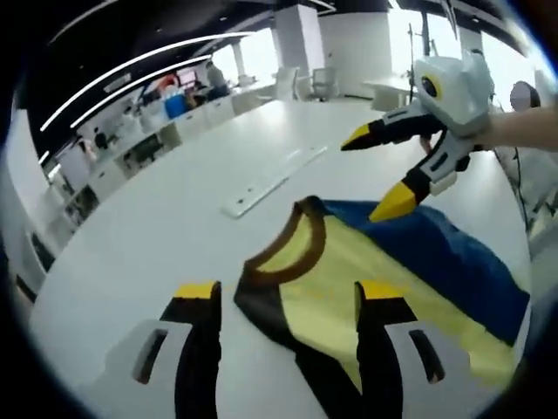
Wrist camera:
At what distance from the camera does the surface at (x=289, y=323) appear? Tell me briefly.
The surface at (x=289, y=323) sits 149 millimeters from the camera.
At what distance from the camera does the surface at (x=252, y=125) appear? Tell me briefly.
The surface at (x=252, y=125) sits 683 millimeters from the camera.
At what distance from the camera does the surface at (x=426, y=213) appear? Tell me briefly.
The surface at (x=426, y=213) sits 213 millimeters from the camera.
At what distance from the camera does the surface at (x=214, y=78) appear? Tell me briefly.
The surface at (x=214, y=78) sits 3384 millimeters from the camera.
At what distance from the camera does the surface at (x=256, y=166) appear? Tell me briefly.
The surface at (x=256, y=166) sits 419 millimeters from the camera.
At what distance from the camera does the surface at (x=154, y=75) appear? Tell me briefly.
The surface at (x=154, y=75) sits 4716 millimeters from the camera.
